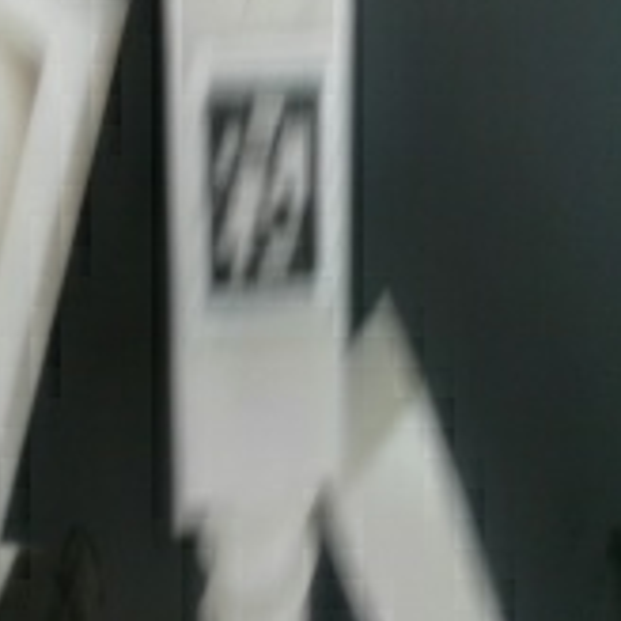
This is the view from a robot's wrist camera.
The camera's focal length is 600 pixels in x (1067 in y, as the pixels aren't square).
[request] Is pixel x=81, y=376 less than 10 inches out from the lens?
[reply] yes
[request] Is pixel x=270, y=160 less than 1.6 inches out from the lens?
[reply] no
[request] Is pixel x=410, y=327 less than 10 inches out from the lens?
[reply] yes
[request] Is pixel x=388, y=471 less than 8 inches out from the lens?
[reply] yes
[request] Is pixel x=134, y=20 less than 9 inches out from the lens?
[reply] yes
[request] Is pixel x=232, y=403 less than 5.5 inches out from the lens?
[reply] yes
